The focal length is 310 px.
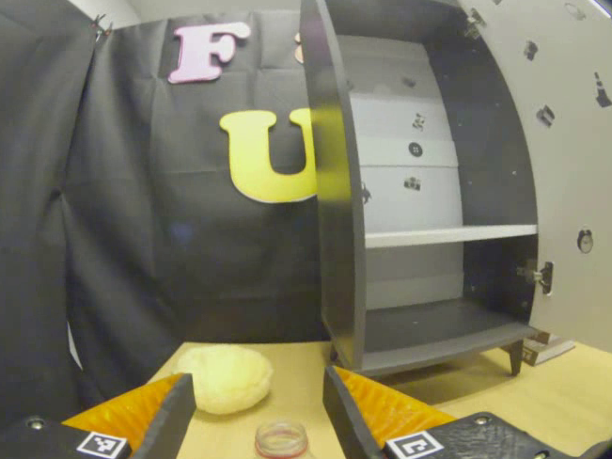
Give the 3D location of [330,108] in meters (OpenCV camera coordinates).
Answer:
(0.047, -0.228, 0.465)

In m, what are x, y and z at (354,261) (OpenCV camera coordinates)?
(0.068, 0.050, 0.407)

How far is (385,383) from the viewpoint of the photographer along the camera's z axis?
21.56 inches

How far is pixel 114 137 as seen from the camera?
74.3 cm

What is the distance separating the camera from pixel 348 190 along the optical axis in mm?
410

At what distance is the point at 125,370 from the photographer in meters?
0.698

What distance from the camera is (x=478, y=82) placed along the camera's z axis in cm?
53.7

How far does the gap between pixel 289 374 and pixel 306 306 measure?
257mm

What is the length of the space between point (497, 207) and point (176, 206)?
0.813 metres

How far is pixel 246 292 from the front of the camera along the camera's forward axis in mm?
803

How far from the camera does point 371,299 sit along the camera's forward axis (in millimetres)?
677

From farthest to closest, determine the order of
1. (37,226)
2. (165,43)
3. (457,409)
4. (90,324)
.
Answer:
(165,43) → (90,324) → (37,226) → (457,409)

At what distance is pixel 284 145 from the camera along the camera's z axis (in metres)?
0.836

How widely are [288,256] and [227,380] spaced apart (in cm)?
45.5

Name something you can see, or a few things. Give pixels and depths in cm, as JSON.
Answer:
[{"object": "dark cabinet", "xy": [423, 167], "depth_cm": 72.3}]

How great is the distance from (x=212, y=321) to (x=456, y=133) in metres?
0.898

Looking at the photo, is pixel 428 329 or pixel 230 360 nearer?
pixel 230 360

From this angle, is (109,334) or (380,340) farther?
(109,334)
